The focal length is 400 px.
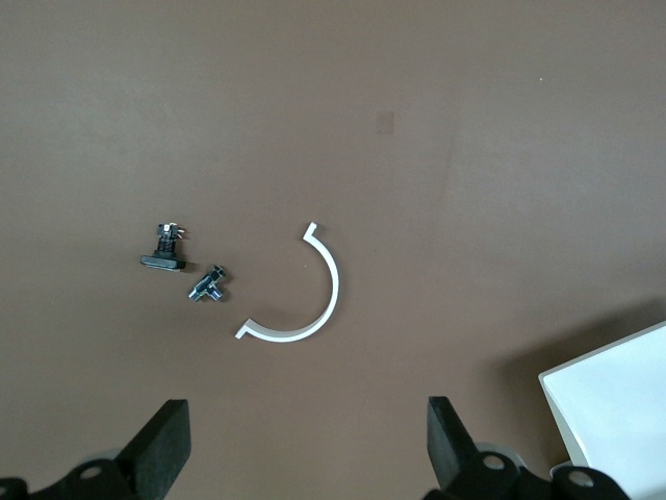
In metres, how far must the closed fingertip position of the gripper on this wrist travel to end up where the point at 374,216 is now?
0.413

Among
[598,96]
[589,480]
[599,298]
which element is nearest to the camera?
[589,480]

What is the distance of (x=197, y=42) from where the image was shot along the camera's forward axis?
0.529m

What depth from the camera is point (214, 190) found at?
1.819 feet

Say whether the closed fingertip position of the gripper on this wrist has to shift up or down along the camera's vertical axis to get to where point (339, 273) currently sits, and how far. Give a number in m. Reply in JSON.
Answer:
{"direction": "up", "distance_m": 0.036}

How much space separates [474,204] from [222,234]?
1.150 ft

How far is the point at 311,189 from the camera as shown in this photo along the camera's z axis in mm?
553

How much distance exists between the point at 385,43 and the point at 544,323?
17.52 inches

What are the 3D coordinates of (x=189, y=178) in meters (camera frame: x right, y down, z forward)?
(-0.201, -0.104, 0.553)

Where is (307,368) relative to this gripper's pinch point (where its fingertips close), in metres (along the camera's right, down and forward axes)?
(-0.031, 0.103, 0.422)

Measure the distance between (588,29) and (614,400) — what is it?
48.8 cm

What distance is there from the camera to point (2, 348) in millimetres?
589

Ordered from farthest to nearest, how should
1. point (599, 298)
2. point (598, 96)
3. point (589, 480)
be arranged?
point (599, 298) > point (598, 96) > point (589, 480)

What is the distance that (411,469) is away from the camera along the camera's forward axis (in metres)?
0.605

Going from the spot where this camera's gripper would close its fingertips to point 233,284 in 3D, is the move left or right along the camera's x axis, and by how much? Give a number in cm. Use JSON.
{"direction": "left", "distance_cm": 13.5}

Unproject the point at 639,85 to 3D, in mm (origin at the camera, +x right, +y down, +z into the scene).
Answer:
(401, -223, 529)

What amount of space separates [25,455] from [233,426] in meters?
0.324

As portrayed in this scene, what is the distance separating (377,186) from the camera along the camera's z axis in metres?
0.551

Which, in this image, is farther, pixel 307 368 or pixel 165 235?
pixel 307 368

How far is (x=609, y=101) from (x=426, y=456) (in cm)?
56.1

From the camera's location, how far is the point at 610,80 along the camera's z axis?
1.734 feet

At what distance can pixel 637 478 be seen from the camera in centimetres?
56.5

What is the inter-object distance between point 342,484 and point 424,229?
404 mm

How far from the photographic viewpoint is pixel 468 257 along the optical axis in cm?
56.2

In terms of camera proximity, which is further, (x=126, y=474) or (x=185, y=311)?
(x=185, y=311)

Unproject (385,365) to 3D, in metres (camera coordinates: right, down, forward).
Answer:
(0.071, 0.160, 0.585)

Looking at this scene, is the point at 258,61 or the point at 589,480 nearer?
the point at 589,480
